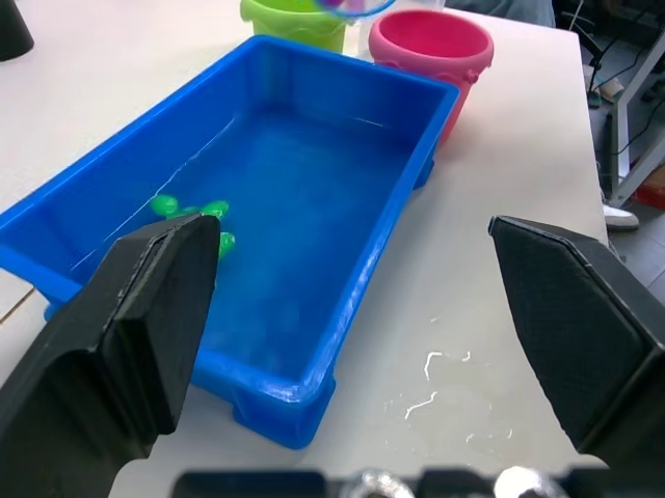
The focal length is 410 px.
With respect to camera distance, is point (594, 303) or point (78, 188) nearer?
point (594, 303)

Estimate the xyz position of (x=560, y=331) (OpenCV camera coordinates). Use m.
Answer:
(0.041, 0.015, 0.073)

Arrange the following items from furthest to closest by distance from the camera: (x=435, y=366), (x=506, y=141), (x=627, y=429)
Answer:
1. (x=506, y=141)
2. (x=435, y=366)
3. (x=627, y=429)

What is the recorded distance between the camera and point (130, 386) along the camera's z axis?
60mm

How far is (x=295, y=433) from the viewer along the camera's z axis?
20.4 centimetres

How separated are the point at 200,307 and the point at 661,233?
1.62 metres

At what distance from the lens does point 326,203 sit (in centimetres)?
32.1

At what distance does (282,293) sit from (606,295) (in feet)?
0.71

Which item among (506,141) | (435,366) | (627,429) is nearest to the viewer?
(627,429)

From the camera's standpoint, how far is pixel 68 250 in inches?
9.55

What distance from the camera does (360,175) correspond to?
1.137ft

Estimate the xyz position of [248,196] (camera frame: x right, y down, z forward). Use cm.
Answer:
(-6.6, -3.9, 32.0)

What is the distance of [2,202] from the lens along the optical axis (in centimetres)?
30.7

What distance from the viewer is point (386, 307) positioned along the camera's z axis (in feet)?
0.89

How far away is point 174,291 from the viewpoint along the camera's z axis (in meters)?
0.07

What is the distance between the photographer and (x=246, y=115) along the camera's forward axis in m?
0.38

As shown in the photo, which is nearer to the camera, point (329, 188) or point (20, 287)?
point (20, 287)

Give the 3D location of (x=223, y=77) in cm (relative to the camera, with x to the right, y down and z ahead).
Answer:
(-8.8, -13.8, 33.0)

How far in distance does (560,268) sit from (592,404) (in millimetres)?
23

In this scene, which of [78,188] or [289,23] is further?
[289,23]

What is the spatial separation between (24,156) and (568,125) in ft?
1.76

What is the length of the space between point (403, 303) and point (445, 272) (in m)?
0.04

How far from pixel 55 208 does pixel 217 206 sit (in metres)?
0.10
